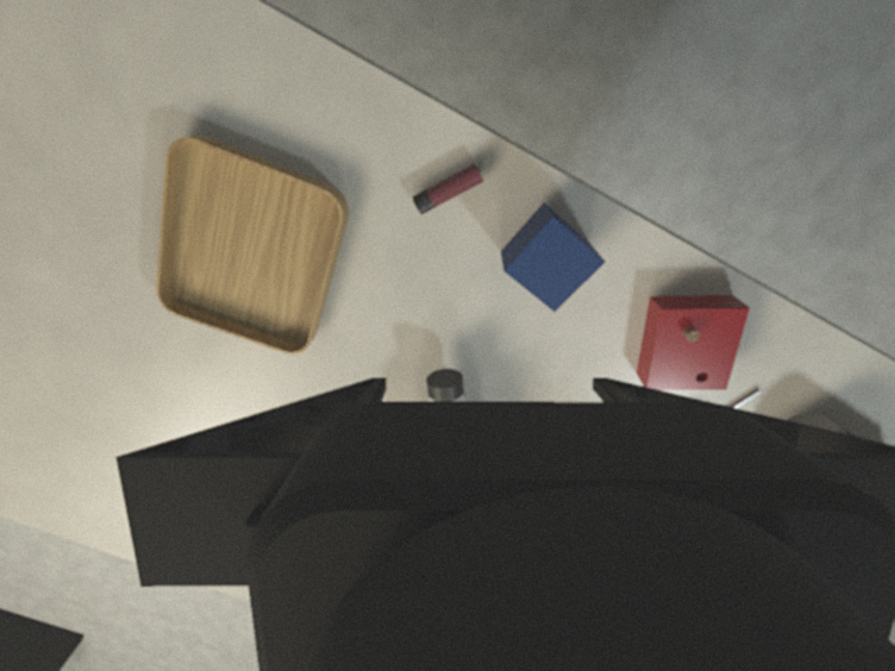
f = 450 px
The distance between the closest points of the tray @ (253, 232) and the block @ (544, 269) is 11.7 cm.
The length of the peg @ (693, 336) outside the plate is 0.8 cm.
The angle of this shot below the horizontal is 63°.
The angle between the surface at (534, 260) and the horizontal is 0°.
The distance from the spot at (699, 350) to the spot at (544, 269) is 14.6 cm.
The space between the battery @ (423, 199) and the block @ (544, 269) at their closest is 4.3 cm.
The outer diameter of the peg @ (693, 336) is 0.9 cm.
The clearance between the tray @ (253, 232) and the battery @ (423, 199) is 5.0 cm.
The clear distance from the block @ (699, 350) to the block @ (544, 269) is 6.7 cm.
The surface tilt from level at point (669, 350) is 0°.
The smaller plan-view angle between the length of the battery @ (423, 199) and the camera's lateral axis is 28°.
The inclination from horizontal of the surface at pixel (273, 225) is 0°.
